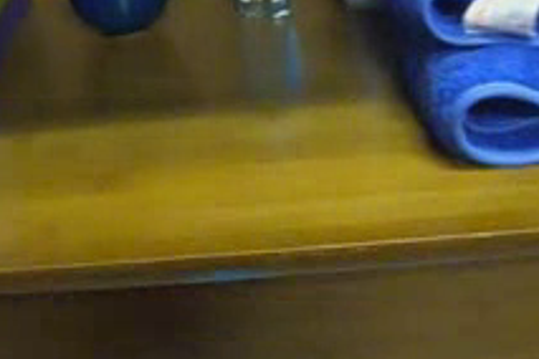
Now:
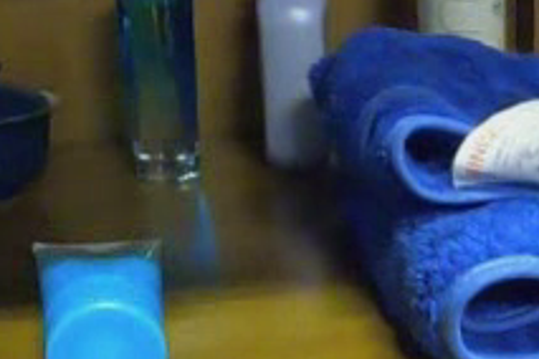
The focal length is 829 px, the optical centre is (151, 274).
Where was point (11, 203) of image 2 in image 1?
[141, 34]
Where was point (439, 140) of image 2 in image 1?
[455, 1]
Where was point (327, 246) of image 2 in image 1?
[386, 67]
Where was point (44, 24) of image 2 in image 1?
out of view
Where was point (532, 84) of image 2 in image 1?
out of view
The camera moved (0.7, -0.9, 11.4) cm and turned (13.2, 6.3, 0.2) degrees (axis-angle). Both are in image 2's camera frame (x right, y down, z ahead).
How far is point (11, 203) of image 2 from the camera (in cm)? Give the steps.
Same point in image 1: (141, 34)
Lens distortion: too large to triangulate
Depth by eye ≈ 38.2 cm
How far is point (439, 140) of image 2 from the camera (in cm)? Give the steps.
Same point in image 1: (455, 1)
Lens distortion: too large to triangulate
Depth by eye ≈ 21.3 cm
